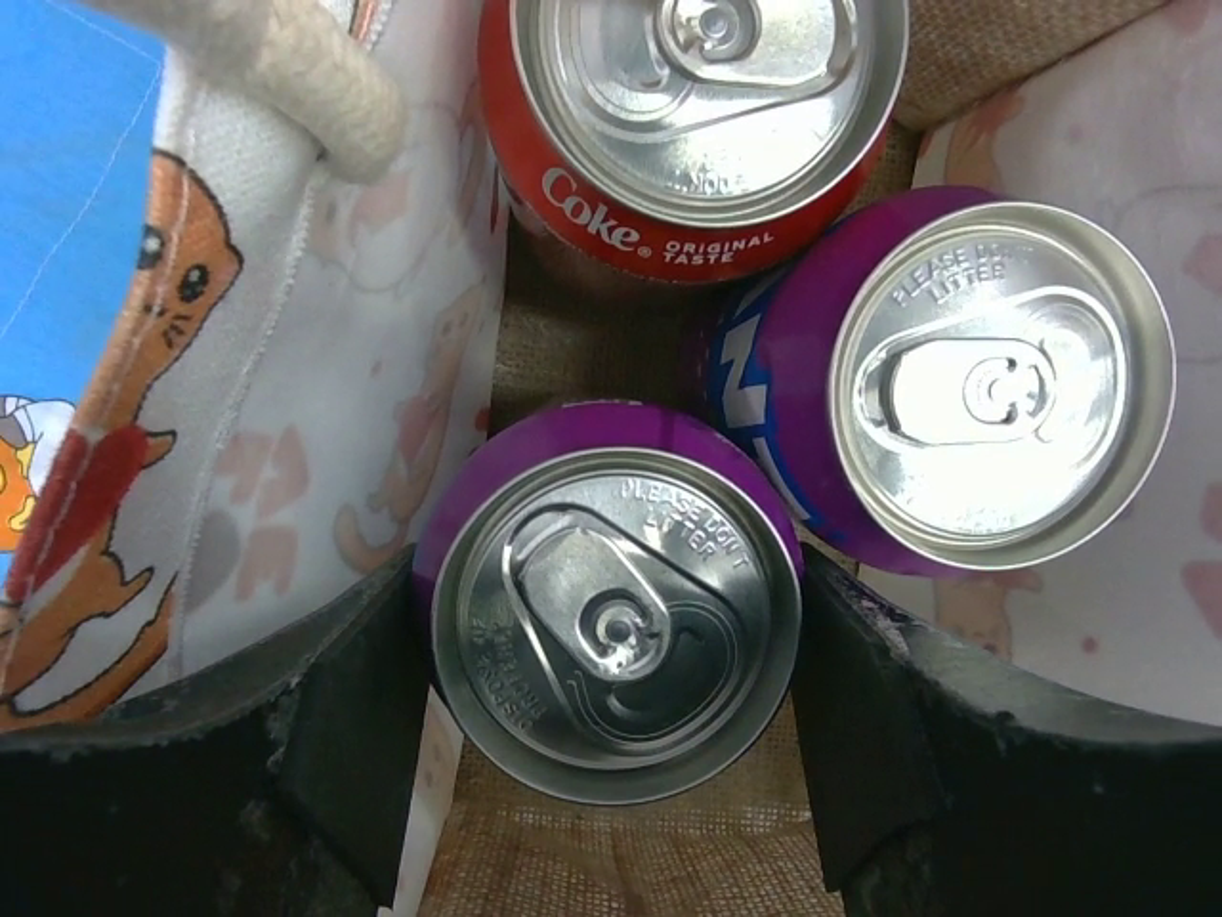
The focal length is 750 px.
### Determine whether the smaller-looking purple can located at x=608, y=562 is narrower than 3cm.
No.

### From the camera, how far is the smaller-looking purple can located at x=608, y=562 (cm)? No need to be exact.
11cm.

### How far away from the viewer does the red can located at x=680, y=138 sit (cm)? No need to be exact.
10cm.

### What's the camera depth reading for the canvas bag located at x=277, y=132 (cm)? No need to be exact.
7cm.

